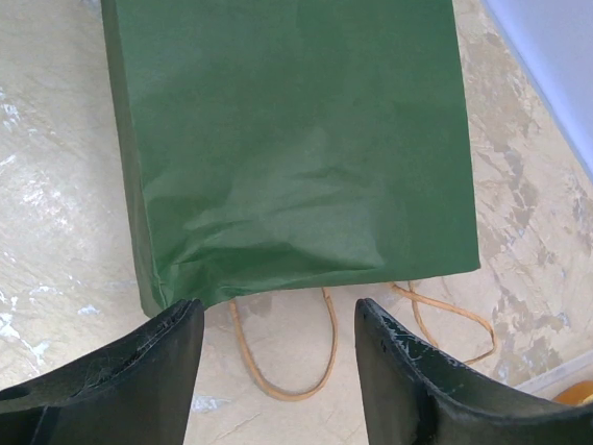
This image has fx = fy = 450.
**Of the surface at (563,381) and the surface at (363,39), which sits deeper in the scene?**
surface at (563,381)

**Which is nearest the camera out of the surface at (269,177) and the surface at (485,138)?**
surface at (269,177)

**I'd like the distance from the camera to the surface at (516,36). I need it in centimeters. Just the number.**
47.5

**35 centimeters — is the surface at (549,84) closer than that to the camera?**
no

